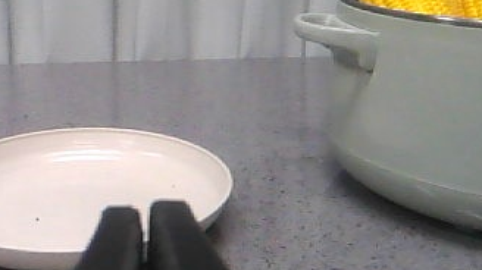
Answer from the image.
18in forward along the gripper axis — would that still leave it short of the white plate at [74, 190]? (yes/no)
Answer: No
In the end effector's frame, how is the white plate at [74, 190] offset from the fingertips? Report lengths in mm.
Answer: Left by 41mm; down by 186mm; forward by 327mm
